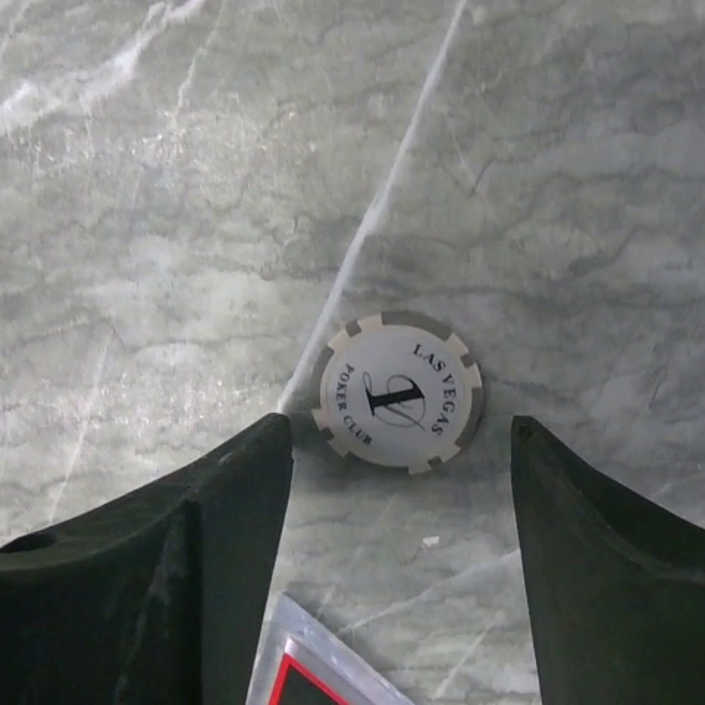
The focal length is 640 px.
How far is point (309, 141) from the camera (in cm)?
13.3
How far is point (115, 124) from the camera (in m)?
0.13
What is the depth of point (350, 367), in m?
0.15
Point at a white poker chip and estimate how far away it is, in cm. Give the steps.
Position in the image: (395, 414)
Edge pixels: (315, 369), (481, 410)
Size in the image = sqrt((481 - 315)^2 + (410 - 369)^2) = 171 px
Actual size: about 4.0 cm
Distance from the camera = focal length * actual size / size in the image = 640 * 4.0 / 171 = 15.0 cm
